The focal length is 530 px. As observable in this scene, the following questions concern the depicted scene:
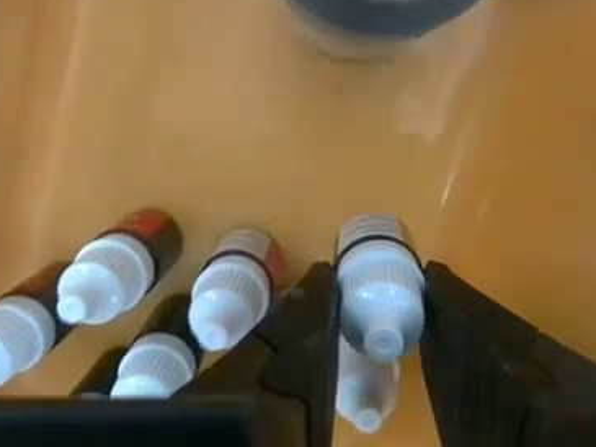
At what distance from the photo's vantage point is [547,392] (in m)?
0.058

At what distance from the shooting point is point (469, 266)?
0.451ft

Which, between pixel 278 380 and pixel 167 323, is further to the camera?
pixel 167 323

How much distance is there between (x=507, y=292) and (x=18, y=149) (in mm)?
132

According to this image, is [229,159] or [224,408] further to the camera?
[229,159]

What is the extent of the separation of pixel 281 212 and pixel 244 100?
1.29 inches

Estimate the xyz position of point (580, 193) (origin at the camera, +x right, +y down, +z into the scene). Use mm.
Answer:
(57, -6, 104)

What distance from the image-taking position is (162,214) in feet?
0.486

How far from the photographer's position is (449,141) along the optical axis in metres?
0.142

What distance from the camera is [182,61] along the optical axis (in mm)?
140

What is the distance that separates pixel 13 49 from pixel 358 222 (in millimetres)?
97

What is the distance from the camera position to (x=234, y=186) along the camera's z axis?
0.488 feet

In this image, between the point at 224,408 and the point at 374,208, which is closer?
the point at 224,408

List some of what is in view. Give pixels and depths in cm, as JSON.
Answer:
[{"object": "small bottle", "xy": [378, 286], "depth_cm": 8.9}]

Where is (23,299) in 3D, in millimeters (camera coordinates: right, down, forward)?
(-67, 18, 131)

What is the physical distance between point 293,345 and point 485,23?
105 mm

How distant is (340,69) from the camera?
0.457 ft

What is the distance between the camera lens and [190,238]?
0.503 feet
